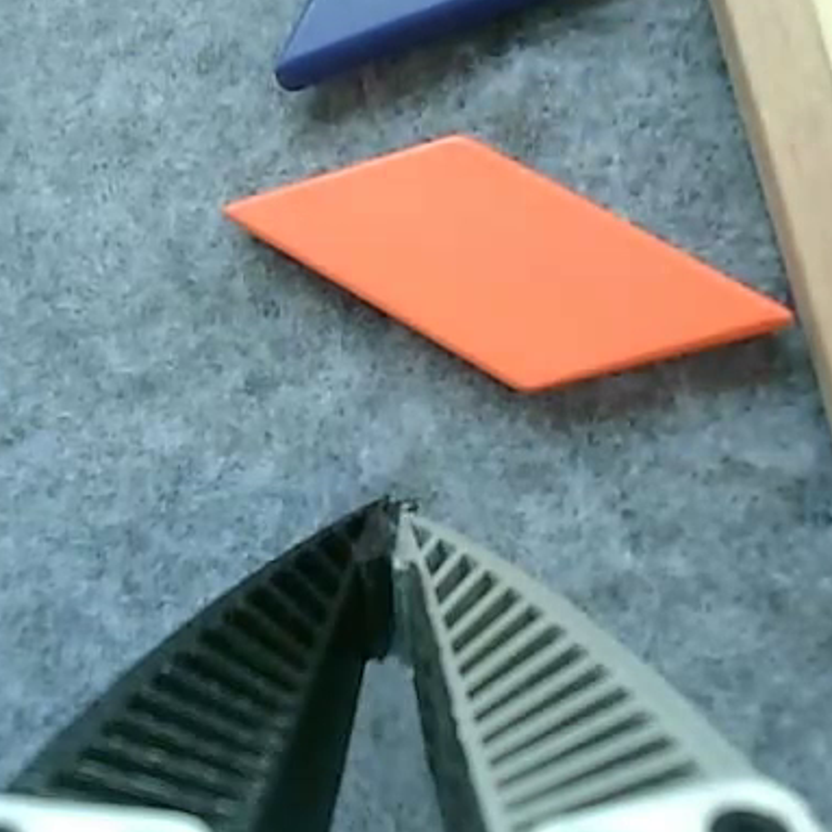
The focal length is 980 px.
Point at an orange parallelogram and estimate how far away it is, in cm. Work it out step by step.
Position in the image: (444, 233)
Edge pixels: (459, 355), (553, 184)
Size in pixels = sqrt((553 - 459)**2 + (355 - 184)**2) = 195 px
True size ~ 2.5 cm
Depth = focal length * true size / size in pixels = 980 * 2.5 / 195 = 12.6 cm
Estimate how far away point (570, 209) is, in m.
0.12
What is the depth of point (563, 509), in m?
0.13
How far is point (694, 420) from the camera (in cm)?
12.8
